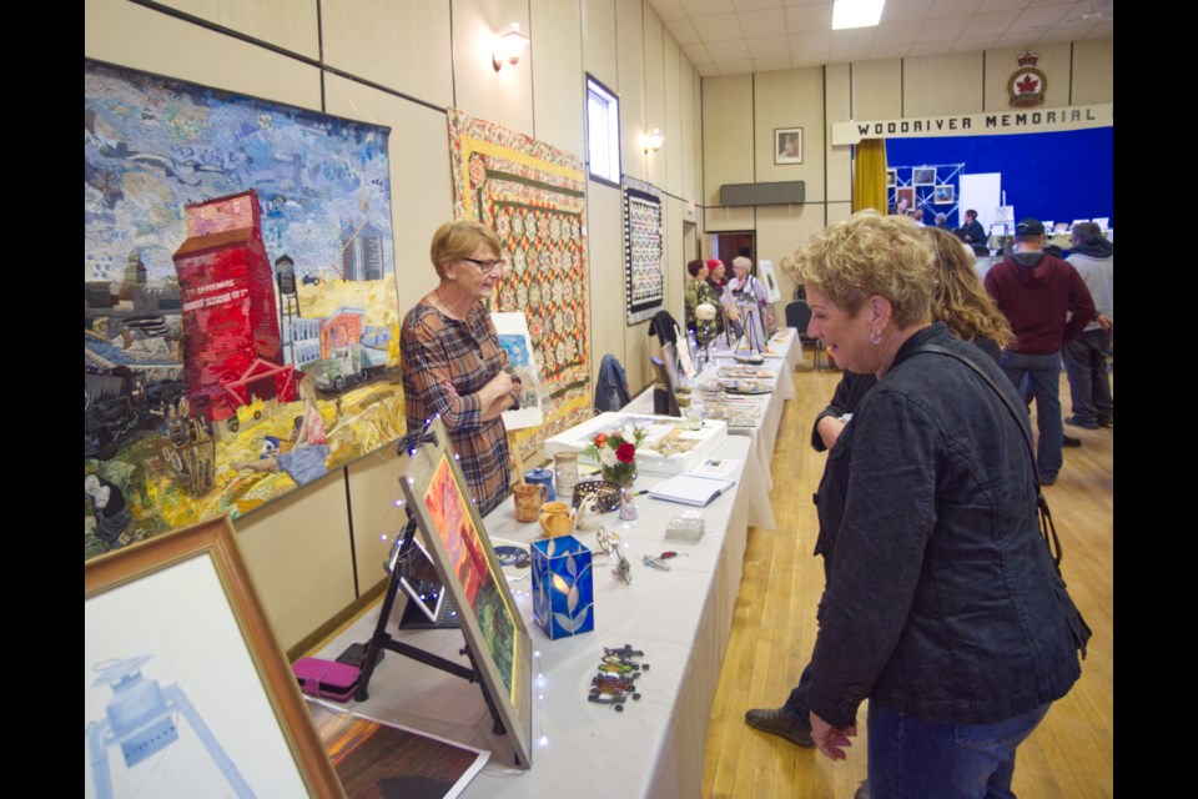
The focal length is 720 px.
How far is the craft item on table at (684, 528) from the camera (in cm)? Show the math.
Edges: (665, 530), (705, 530)
Real size ≈ 11.3 cm
Size in the image = 705 - 665 = 40 px
Distance from the camera = focal length · real size / size in the image = 720 · 11.3 / 40 = 203.4 cm
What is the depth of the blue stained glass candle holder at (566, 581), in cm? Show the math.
Edges: (559, 536), (564, 638)
Real size ≈ 21.5 cm
Size in the image = √((564 - 559)² + (638 - 536)²) = 102 px
Distance from the camera = focal length · real size / size in the image = 720 · 21.5 / 102 = 151.8 cm
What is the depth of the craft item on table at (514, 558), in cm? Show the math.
Edges: (496, 556), (530, 556)
Real size ≈ 8.8 cm
Size in the image = 530 - 496 = 34 px
Distance from the camera = focal length · real size / size in the image = 720 · 8.8 / 34 = 186.4 cm
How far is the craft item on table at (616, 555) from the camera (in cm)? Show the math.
Edges: (601, 525), (627, 584)
Real size ≈ 17.2 cm
Size in the image = √((627 - 601)² + (584 - 525)²) = 64 px
Distance from the camera = focal length · real size / size in the image = 720 · 17.2 / 64 = 193.5 cm
